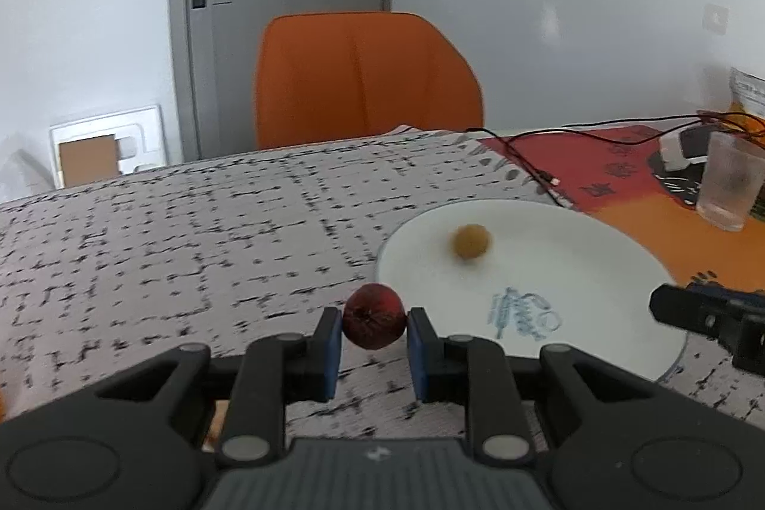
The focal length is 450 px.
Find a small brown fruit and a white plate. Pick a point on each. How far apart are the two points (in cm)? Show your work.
Small brown fruit: pixel (471, 241), depth ≈ 32.2 cm
White plate: pixel (608, 256), depth ≈ 30.6 cm
Difference in the image plane ≈ 10.8 cm
Depth difference = 32.2 - 30.6 = 1.6 cm
Total distance = sqrt(difference in the image plane^2 + depth difference^2) = sqrt(10.8^2 + 1.6^2) = 10.9 cm
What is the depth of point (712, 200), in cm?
41.7
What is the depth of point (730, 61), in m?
0.59
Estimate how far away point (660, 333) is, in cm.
23.0
